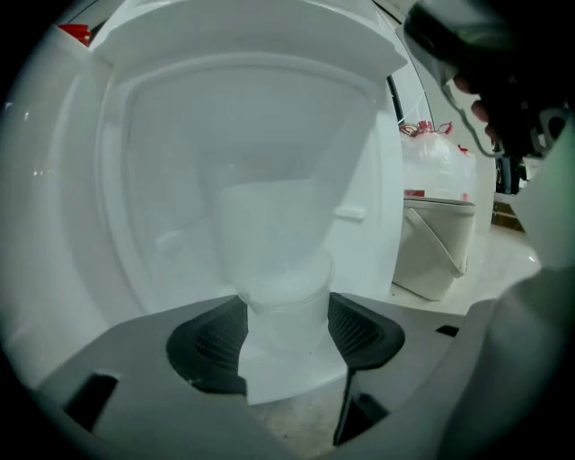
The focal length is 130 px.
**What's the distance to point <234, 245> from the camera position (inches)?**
9 inches.

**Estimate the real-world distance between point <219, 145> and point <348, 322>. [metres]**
0.28 metres.

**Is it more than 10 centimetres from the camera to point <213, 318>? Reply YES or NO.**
NO.

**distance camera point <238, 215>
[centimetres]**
24 centimetres.

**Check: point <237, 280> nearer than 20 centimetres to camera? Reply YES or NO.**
NO.

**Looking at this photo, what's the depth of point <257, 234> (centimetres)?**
24 centimetres.

